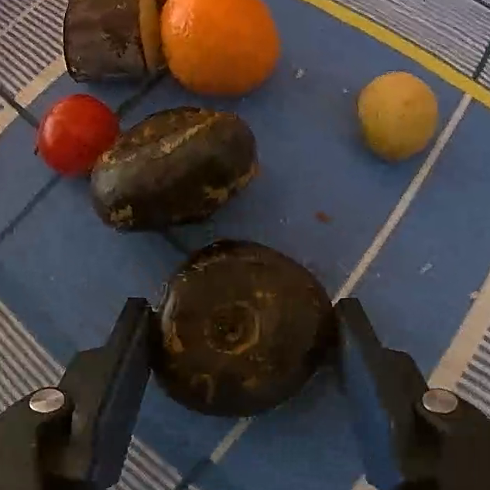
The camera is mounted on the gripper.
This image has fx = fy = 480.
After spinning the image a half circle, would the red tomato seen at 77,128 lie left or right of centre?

Right

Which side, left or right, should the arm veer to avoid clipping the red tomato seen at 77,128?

Right

